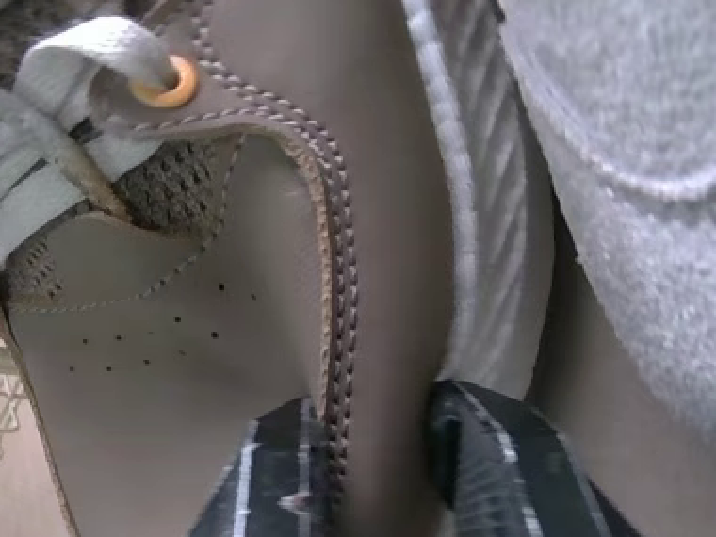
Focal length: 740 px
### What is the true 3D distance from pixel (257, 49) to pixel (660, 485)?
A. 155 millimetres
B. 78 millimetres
B

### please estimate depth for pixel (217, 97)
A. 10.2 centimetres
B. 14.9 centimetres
A

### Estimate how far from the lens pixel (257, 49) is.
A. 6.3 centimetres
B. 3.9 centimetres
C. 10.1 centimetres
C

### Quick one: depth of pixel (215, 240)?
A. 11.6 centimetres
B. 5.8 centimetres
A

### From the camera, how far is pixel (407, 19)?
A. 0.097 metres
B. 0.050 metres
A

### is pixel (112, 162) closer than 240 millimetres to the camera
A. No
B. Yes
B

